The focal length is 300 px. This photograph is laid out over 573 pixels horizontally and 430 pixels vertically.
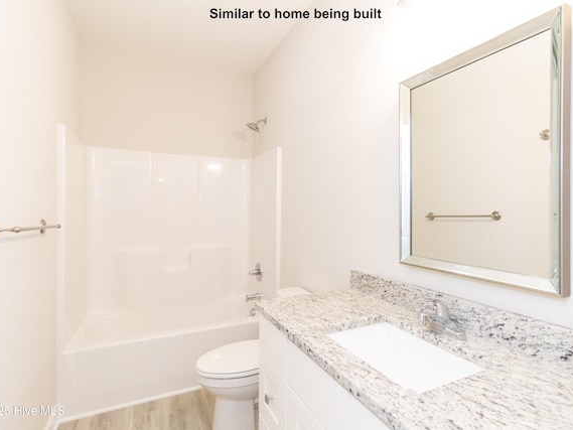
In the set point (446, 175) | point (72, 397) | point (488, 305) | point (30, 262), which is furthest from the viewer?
point (72, 397)

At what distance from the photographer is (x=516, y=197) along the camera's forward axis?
0.86 metres

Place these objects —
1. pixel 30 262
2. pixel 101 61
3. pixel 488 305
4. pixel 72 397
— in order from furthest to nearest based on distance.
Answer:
pixel 101 61, pixel 72 397, pixel 30 262, pixel 488 305

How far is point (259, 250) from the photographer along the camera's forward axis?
2.79 metres

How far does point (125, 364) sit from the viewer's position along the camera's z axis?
1.98 meters

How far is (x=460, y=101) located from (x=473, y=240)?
0.48m

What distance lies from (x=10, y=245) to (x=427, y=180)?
1.63 m

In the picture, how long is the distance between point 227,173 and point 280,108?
95 centimetres

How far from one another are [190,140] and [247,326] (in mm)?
1767

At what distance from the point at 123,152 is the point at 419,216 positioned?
249 cm

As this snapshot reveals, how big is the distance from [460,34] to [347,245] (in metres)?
0.99

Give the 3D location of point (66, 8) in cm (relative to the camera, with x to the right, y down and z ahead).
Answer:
(-142, -134, 200)

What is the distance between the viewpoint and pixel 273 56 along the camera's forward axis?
99.8 inches

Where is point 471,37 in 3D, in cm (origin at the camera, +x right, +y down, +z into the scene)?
(61, -58, 96)

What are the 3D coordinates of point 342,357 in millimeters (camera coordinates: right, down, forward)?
(150, 377, 788)

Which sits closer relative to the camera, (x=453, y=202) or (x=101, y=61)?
(x=453, y=202)

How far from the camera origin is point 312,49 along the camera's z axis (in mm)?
1901

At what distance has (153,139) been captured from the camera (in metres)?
2.75

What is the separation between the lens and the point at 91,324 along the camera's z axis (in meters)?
2.39

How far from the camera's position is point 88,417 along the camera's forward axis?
190 cm

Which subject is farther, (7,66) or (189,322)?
(189,322)

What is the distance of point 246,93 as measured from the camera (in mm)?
3062

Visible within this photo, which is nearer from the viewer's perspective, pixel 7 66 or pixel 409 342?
pixel 409 342
